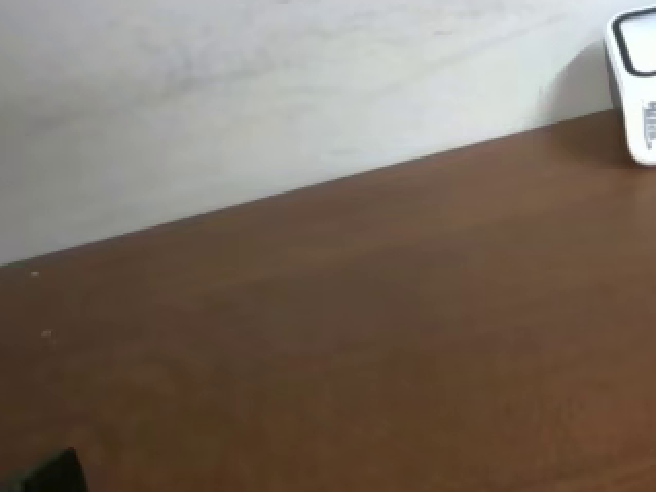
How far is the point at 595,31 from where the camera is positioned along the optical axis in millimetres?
554

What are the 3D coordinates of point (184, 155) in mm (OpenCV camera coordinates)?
(-129, -83, 636)

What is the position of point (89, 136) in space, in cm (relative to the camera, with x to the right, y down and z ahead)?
(-21.1, -9.8, 63.3)

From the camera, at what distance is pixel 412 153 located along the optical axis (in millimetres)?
620

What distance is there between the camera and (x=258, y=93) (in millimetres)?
602

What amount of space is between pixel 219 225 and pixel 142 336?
15.7 cm

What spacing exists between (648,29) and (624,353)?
11.68 inches

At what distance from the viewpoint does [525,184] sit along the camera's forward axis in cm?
51.5

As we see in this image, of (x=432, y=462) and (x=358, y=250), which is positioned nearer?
(x=432, y=462)

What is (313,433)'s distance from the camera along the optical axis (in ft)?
1.170

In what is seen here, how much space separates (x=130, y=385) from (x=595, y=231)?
320 millimetres

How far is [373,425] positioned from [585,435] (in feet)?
0.353

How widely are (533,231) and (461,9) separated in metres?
0.217

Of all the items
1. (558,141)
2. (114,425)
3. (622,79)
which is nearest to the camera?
(114,425)

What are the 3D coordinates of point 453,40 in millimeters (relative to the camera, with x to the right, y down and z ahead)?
(109, -178, 567)

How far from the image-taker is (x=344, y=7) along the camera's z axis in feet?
1.840

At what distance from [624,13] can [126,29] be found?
413mm

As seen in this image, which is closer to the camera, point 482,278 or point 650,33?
point 482,278

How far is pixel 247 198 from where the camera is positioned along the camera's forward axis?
653 mm

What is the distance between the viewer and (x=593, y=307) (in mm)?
368

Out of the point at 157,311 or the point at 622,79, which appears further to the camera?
the point at 157,311

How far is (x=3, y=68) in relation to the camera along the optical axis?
608 mm

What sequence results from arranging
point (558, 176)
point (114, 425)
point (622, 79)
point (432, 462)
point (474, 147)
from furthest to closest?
point (474, 147) → point (558, 176) → point (622, 79) → point (114, 425) → point (432, 462)
